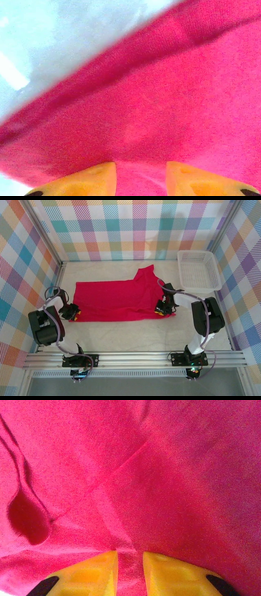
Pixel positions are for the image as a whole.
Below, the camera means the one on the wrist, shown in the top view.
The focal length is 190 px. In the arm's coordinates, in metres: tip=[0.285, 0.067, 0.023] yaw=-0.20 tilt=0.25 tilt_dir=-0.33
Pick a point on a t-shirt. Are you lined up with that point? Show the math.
T-shirt: at (180, 105)
Where the gripper would land: (138, 164)
Error right in the image ≈ 0.021 m
Error up in the image ≈ 0.032 m
Image right, in the arm's axes = (cos(yaw), sin(yaw)) = (cos(-0.20), sin(-0.20)) = (0.980, -0.199)
Image up, in the arm's axes = (-sin(yaw), cos(yaw)) = (0.199, 0.980)
Move = error right × image right + error up × image up = 0.021 × (0.980, -0.199) + 0.032 × (0.199, 0.980) = (0.027, 0.027) m
Target = tip + move = (0.285, 0.067) + (0.027, 0.027) = (0.312, 0.094) m
Length of the move = √(0.027² + 0.027²) = 0.038 m
Lined up (within 0.02 m)? 0.038 ≥ 0.02, so no
